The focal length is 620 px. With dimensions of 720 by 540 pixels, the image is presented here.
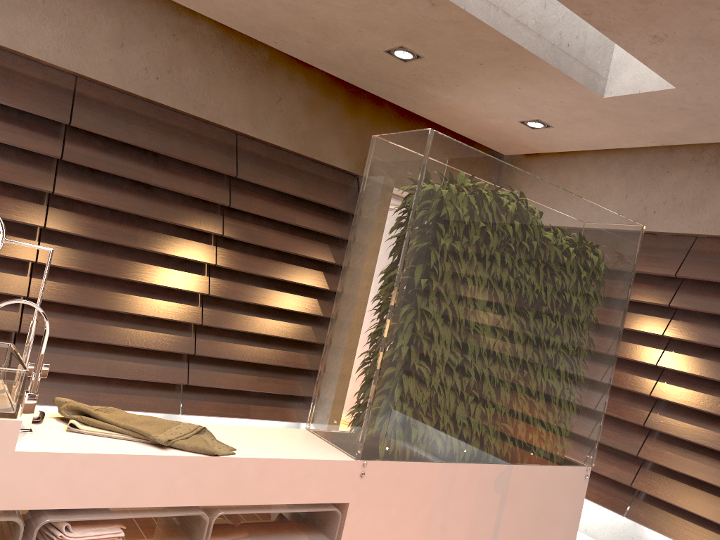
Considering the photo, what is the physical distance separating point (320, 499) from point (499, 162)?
4.64ft

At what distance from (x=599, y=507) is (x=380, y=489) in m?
2.55

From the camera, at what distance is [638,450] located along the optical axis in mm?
3853

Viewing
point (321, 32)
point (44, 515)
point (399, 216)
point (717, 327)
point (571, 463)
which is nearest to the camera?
point (44, 515)

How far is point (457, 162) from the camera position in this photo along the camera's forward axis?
230 cm

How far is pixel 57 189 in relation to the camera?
3330 mm

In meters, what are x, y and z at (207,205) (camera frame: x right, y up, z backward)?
(-0.95, 0.40, -3.90)

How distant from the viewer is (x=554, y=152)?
4915mm

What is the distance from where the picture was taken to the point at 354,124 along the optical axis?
4435 mm

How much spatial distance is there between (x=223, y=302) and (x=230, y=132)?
109cm

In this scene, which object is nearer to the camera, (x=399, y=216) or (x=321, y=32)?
(x=399, y=216)

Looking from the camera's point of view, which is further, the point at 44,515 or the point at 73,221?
the point at 73,221

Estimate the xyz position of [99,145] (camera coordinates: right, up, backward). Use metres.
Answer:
(-1.46, 0.70, -3.49)

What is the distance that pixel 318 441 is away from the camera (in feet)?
7.61

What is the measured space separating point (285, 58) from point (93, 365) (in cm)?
225

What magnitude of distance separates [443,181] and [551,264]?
72cm

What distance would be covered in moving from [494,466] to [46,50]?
305cm

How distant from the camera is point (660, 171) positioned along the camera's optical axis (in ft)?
13.7

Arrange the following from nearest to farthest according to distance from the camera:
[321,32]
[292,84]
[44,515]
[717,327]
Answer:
[44,515], [321,32], [717,327], [292,84]

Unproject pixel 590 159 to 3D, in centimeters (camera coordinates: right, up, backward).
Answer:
(171, 82, -463)

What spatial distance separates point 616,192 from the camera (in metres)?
4.40

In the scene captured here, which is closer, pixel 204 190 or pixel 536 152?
pixel 204 190

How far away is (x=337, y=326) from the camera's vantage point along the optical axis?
95.6 inches
